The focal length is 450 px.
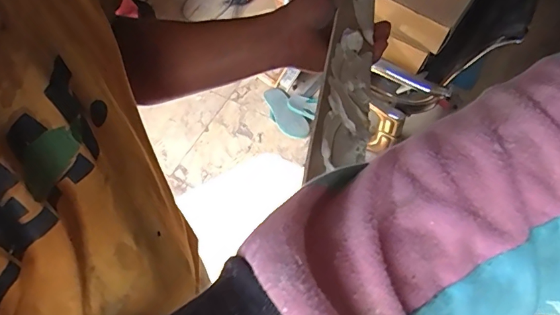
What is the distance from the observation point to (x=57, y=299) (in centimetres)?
31.4

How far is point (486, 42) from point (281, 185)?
85.3 cm

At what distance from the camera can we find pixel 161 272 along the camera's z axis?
399 mm

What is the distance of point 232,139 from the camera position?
5.664 ft

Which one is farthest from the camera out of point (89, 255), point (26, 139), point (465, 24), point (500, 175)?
point (465, 24)

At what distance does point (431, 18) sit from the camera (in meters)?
1.132

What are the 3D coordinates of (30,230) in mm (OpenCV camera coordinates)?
(-155, 46, 277)

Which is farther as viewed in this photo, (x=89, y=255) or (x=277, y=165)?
(x=277, y=165)

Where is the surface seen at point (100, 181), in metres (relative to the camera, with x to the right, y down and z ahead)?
(-0.128, 0.017, 0.319)

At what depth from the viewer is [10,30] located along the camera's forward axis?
9.55 inches

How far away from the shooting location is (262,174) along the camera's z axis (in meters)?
1.689

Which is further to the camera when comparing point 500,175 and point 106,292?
point 106,292

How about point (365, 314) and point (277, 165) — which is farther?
point (277, 165)

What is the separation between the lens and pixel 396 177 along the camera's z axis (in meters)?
0.155

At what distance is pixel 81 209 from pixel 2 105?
0.097 metres

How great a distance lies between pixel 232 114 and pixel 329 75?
4.573 ft

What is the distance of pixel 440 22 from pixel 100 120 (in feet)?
3.308

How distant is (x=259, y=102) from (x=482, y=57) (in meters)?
0.903

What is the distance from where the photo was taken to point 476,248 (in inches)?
5.34

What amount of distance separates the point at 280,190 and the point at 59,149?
1.404m

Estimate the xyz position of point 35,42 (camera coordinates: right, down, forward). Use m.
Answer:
(-0.143, -0.067, 0.261)

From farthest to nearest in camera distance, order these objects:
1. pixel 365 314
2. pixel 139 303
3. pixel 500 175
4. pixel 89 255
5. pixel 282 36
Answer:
pixel 282 36 > pixel 139 303 > pixel 89 255 > pixel 500 175 > pixel 365 314

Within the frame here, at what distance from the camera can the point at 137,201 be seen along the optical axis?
36.9 centimetres
